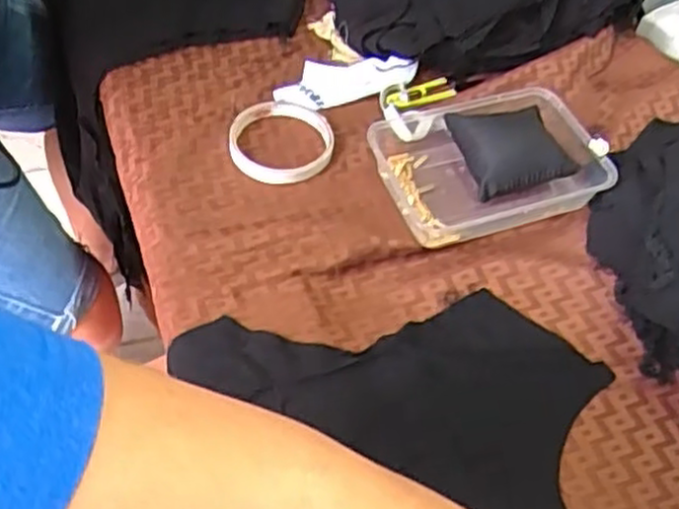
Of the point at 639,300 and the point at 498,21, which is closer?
the point at 639,300

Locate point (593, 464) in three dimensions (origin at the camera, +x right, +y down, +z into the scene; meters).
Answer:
(0.168, 0.139, 0.488)

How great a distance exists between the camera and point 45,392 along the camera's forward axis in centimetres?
19.7

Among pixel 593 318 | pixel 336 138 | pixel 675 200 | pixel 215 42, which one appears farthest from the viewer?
pixel 215 42

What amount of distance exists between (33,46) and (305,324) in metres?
0.614

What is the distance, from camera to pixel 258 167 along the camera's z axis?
58.4 cm

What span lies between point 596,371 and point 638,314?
5.2 cm

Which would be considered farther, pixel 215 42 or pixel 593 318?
pixel 215 42

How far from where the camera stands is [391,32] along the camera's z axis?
2.171 ft

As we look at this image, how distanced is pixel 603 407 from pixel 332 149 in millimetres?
283

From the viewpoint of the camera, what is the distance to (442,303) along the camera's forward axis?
54.7cm

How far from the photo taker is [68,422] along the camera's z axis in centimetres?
19.8

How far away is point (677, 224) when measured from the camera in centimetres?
48.0

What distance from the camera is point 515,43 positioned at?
0.669 meters

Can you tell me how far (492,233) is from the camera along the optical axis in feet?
1.906

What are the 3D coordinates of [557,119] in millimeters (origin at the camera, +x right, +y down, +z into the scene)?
(191, -119, 647)

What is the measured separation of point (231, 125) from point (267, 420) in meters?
0.399

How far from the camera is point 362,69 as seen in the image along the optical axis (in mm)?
660

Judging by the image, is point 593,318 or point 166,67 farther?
point 166,67

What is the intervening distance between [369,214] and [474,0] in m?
0.235

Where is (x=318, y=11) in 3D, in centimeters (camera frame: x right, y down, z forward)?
(-2.1, -23.6, 70.9)

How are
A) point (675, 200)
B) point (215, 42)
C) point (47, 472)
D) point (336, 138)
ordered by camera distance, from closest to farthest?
point (47, 472) → point (675, 200) → point (336, 138) → point (215, 42)

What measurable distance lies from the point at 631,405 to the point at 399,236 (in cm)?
20.3
